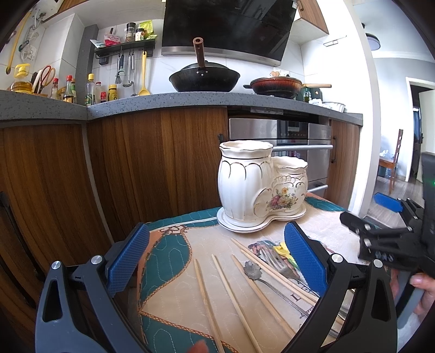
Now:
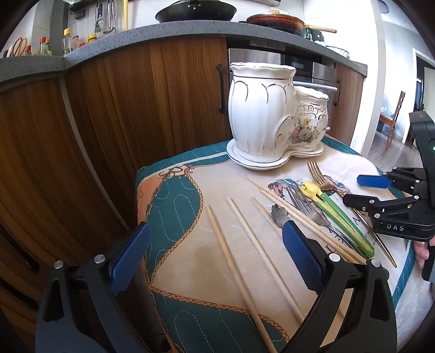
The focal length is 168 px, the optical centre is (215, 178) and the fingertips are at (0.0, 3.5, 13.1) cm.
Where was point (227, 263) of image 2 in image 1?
[202, 301]
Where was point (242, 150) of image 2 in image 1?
[228, 216]
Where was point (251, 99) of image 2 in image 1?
[233, 176]
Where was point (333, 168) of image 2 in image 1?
[314, 227]
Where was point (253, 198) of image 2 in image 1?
[233, 256]
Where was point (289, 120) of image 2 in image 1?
[266, 192]
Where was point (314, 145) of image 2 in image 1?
[295, 209]
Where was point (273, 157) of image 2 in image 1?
[254, 222]
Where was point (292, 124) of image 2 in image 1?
[270, 194]
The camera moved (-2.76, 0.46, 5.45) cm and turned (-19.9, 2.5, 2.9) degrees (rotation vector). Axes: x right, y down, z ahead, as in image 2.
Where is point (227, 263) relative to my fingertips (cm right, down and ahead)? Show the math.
In image 1: (202, 301)
Lens distortion: too large to triangulate
Depth ≈ 14.1 cm
Right of the camera ≈ 1.1 cm
Down from the camera ≈ 7.9 cm
From the fingertips = (right, down, depth) − fingertips = (1.1, 7.9, 14.1) − (0.0, 3.5, 13.1) = (1.1, 4.4, 1.0) cm
If I closed now, would that point be between the fingertips? no
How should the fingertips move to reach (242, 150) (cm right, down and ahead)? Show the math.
In image 1: (228, 216)
Lens distortion: small
Without the rotation = (228, 216) rotated by (19.9, -2.5, -2.9) degrees = (221, 156)
Shift in x = 221 − 242 = -21 px
Pixels from centre = 221 − 215 = 6 px
Depth = (focal length × move right − pixels from centre × move ahead) / shift = (168 × (-2.76) − 6 × 5.45) / (-21) = (-463.68 − 32.7) / (-21) = -496.38 / (-21) = 23.6 cm
Right of the camera = (x − centre x) × depth / focal length = (242 − 215) × 23.6 / 168 = 3.8 cm
Down from the camera = (y − centre y) × depth / focal length = (150 − 178) × 23.6 / 168 = -3.9 cm
From the fingertips = (right, down, depth) − fingertips = (3.8, -3.9, 23.6) − (0.0, 3.5, 13.1) = (3.8, -7.4, 10.5) cm
If I closed now, would that point be between the fingertips? no
